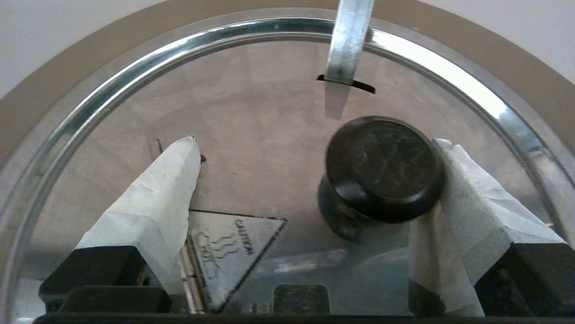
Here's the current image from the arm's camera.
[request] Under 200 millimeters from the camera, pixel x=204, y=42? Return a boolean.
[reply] true
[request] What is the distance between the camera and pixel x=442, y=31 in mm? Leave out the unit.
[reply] 177
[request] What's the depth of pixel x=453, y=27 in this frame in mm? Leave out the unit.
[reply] 179
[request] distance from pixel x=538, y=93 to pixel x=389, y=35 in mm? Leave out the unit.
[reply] 85
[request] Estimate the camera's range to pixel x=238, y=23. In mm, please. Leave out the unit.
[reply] 169
